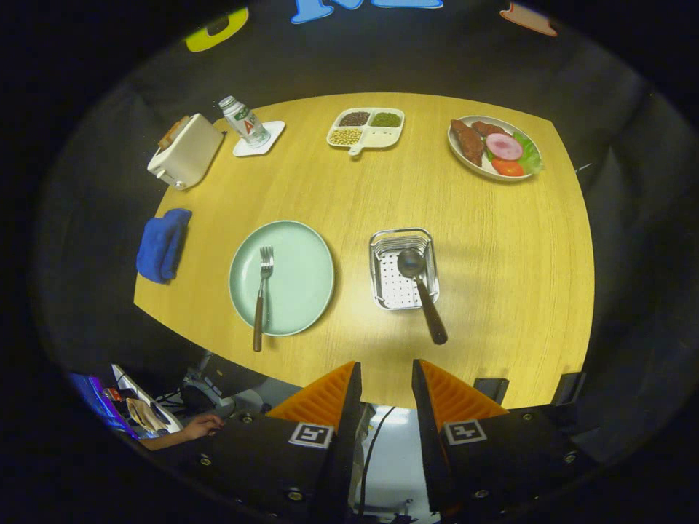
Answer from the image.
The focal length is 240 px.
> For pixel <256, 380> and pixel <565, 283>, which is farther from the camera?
Pixel <256, 380>, I'd say.
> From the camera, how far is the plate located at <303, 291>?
Maybe 38.5 cm.
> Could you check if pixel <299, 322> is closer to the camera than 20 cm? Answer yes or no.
No.
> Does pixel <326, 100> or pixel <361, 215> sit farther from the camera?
Pixel <326, 100> is the farther one.
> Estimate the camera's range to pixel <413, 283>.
I'd say 33.3 cm.
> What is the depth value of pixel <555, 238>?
Around 29.4 cm.
